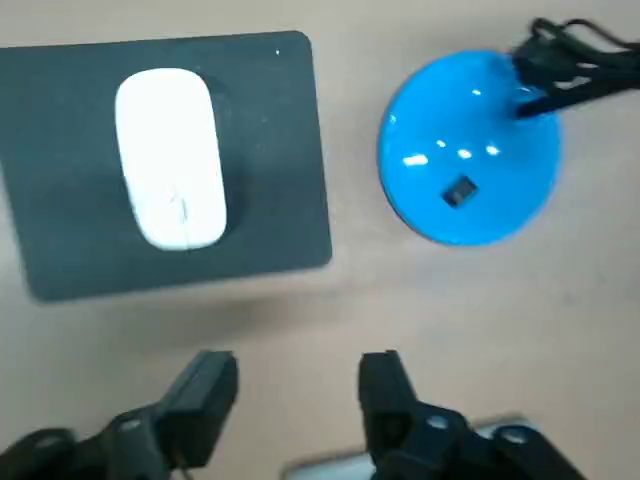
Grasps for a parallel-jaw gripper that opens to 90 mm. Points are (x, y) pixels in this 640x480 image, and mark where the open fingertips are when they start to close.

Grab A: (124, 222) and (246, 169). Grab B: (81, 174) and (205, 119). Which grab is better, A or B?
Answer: A

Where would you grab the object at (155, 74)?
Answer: [[116, 171], [240, 160]]

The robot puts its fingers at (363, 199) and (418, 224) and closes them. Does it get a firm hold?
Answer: No

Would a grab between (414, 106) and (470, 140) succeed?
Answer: No

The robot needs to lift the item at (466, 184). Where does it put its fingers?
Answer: [[433, 179], [469, 204]]

